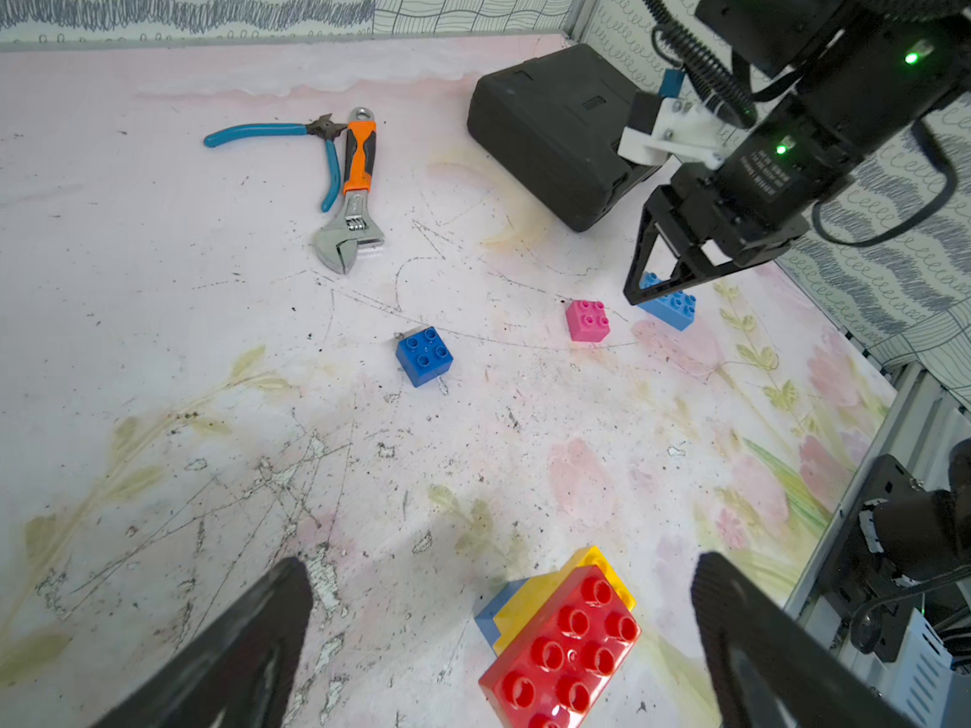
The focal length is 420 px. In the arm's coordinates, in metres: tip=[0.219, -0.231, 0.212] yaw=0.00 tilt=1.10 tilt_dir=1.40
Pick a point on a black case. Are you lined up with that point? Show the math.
Black case: at (553, 129)
Going straight down, the gripper lands at: (400, 625)
Error right in the picture ≈ 0.097 m
Error up in the picture ≈ 0.410 m
Picture right, in the arm's axes = (cos(yaw), sin(yaw)) = (cos(0.00), sin(0.00)) = (1.000, 0.000)
Picture up, in the arm's axes = (-sin(yaw), cos(yaw)) = (0.000, 1.000)
Move = error right · picture right + error up · picture up = 0.097 · (1.000, 0.000) + 0.410 · (0.000, 1.000) = (0.097, 0.410) m
Goal = tip + move = (0.219, -0.231) + (0.097, 0.410) = (0.316, 0.179) m
Length of the move = √(0.097² + 0.410²) = 0.421 m
Lined up (within 0.02 m)? 0.421 ≥ 0.02, so no
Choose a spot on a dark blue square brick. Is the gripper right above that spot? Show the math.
Dark blue square brick: at (424, 356)
Going straight down, the gripper lands at: (400, 625)
Error right in the picture ≈ -0.006 m (as if seen from straight overhead; perspective puts the point's pixel right of the landing spot)
Error up in the picture ≈ 0.158 m
Picture right, in the arm's axes = (cos(yaw), sin(yaw)) = (cos(0.00), sin(0.00)) = (1.000, 0.000)
Picture up, in the arm's axes = (-sin(yaw), cos(yaw)) = (0.000, 1.000)
Move = error right · picture right + error up · picture up = -0.006 · (1.000, 0.000) + 0.158 · (0.000, 1.000) = (-0.006, 0.158) m
Goal = tip + move = (0.219, -0.231) + (-0.006, 0.158) = (0.213, -0.073) m
Length of the move = √((-0.006)² + 0.158²) = 0.158 m
Lined up (within 0.02 m)? 0.158 ≥ 0.02, so no
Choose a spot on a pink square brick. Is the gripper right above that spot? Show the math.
Pink square brick: at (587, 320)
Going straight down, the gripper lands at: (400, 625)
Error right in the picture ≈ 0.140 m
Error up in the picture ≈ 0.224 m
Picture right, in the arm's axes = (cos(yaw), sin(yaw)) = (cos(0.00), sin(0.00)) = (1.000, 0.000)
Picture up, in the arm's axes = (-sin(yaw), cos(yaw)) = (0.000, 1.000)
Move = error right · picture right + error up · picture up = 0.140 · (1.000, 0.000) + 0.224 · (0.000, 1.000) = (0.140, 0.224) m
Goal = tip + move = (0.219, -0.231) + (0.140, 0.224) = (0.359, -0.007) m
Length of the move = √(0.140² + 0.224²) = 0.264 m
Lined up (within 0.02 m)? 0.264 ≥ 0.02, so no
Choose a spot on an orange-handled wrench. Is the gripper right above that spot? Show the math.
Orange-handled wrench: at (357, 163)
Going straight down, the gripper lands at: (400, 625)
Error right in the picture ≈ -0.088 m
Error up in the picture ≈ 0.344 m
Picture right, in the arm's axes = (cos(yaw), sin(yaw)) = (cos(0.00), sin(0.00)) = (1.000, 0.000)
Picture up, in the arm's axes = (-sin(yaw), cos(yaw)) = (0.000, 1.000)
Move = error right · picture right + error up · picture up = -0.088 · (1.000, 0.000) + 0.344 · (0.000, 1.000) = (-0.088, 0.344) m
Goal = tip + move = (0.219, -0.231) + (-0.088, 0.344) = (0.131, 0.113) m
Length of the move = √((-0.088)² + 0.344²) = 0.355 m
Lined up (within 0.02 m)? 0.355 ≥ 0.02, so no
